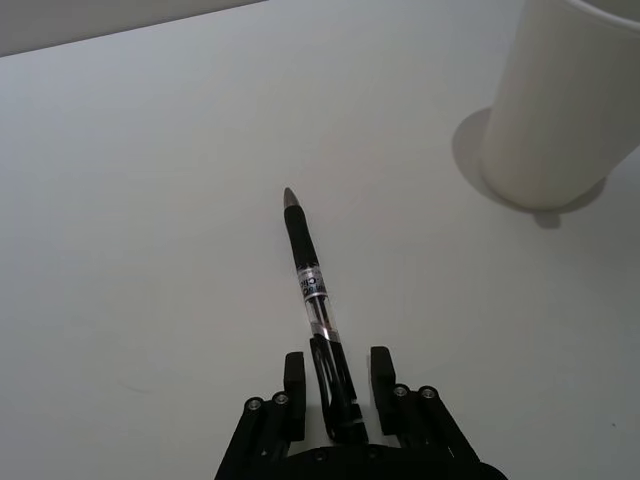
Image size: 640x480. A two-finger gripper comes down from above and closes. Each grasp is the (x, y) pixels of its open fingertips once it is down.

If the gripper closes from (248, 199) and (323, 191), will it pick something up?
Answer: No

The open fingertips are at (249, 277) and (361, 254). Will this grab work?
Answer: Yes

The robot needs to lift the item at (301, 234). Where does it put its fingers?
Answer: [[272, 269], [338, 257]]

